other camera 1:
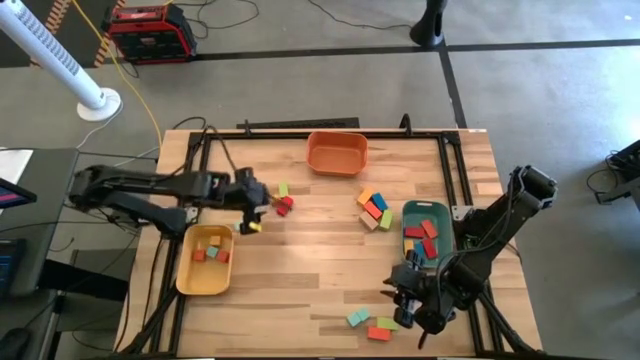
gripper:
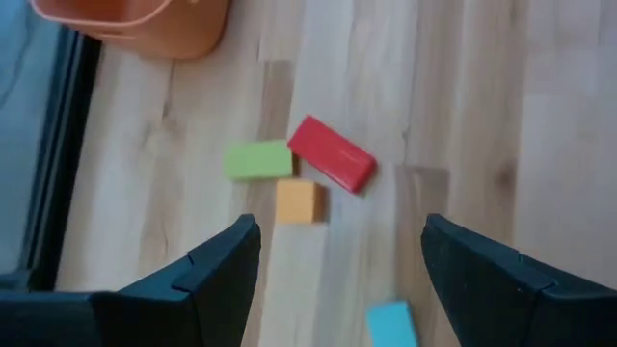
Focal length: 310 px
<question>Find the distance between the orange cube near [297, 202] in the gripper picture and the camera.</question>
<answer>23.8 centimetres</answer>
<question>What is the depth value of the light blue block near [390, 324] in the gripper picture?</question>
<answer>21.6 centimetres</answer>
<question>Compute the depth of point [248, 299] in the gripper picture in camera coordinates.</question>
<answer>9.0 centimetres</answer>
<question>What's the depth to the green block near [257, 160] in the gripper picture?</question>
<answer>25.5 centimetres</answer>
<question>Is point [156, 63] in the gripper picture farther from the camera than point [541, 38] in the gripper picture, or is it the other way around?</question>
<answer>point [156, 63] in the gripper picture</answer>
